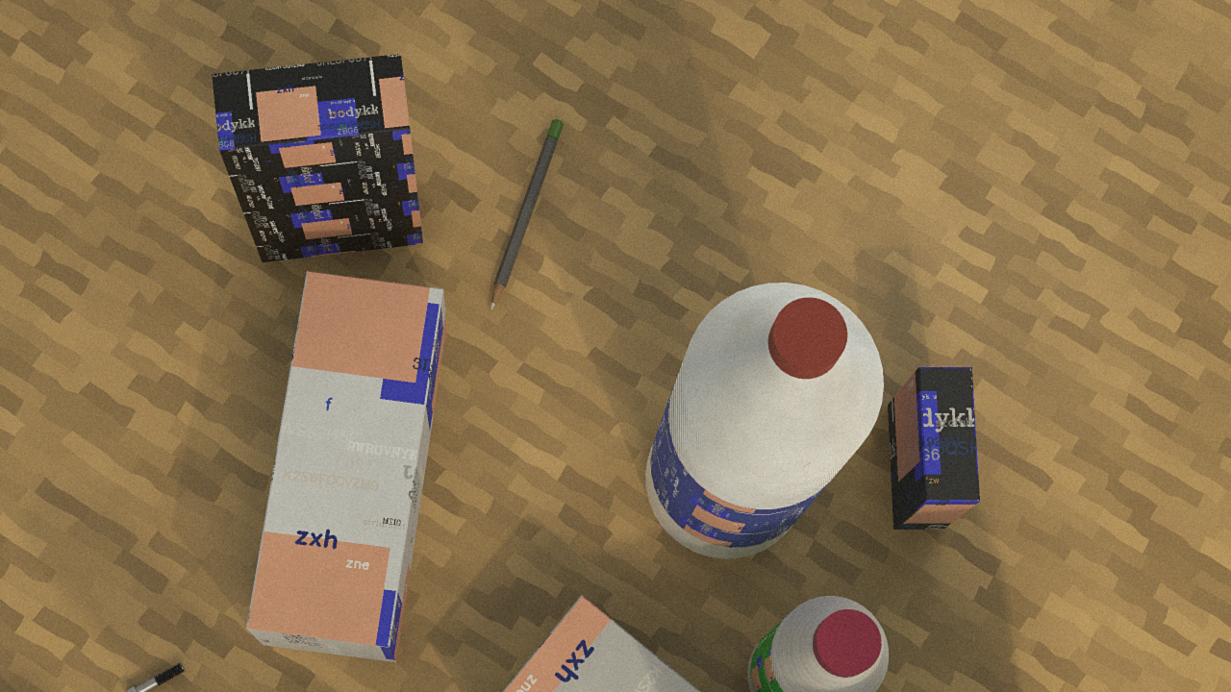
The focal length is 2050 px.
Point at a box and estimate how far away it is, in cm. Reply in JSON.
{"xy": [349, 467], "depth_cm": 103.1}
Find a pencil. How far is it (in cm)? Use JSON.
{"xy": [526, 210], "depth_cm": 114.3}
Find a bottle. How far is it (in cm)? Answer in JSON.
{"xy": [762, 417], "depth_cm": 85.7}
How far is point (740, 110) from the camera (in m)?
1.172
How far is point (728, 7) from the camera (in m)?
1.188
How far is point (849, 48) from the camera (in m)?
1.186
